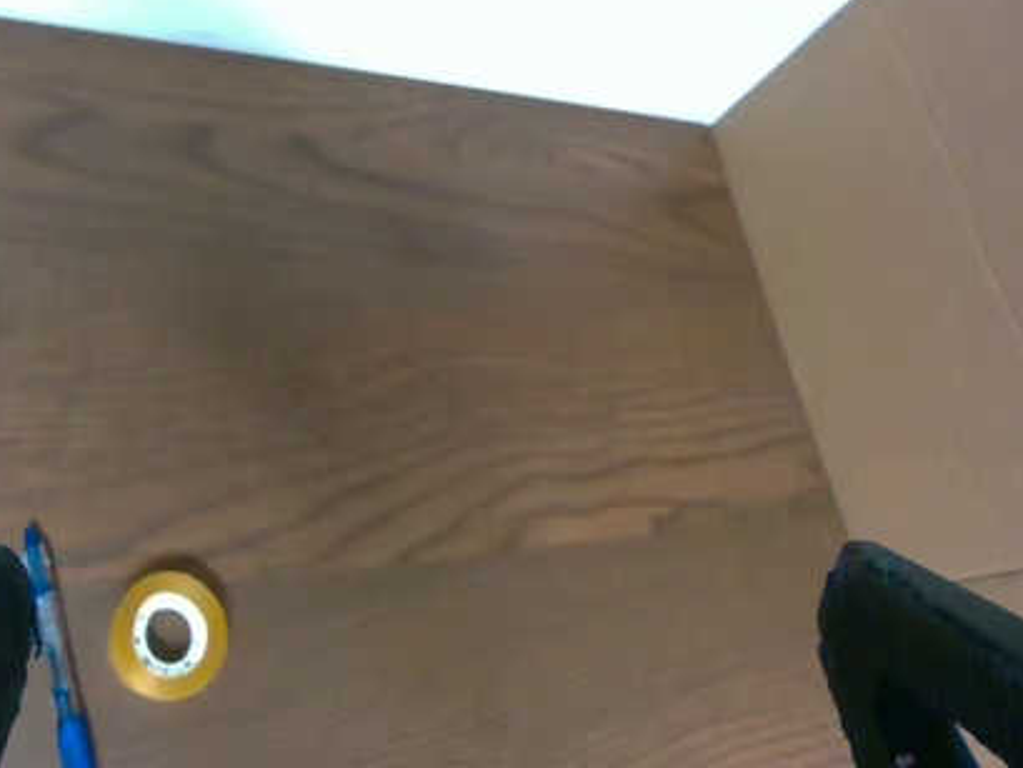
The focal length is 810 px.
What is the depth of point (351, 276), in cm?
52.3
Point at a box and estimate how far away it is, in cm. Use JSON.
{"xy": [974, 153], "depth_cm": 52.2}
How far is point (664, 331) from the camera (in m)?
0.607
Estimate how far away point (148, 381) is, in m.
0.445
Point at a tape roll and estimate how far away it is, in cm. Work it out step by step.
Pixel: (163, 676)
Edges: (116, 610), (219, 662)
Size in pixels = √((219 - 116)² + (662 - 610)²) = 115 px
Physical size ≈ 5.5 cm
Depth = focal length · physical size / size in pixels = 810 · 5.5 / 115 = 38.7 cm
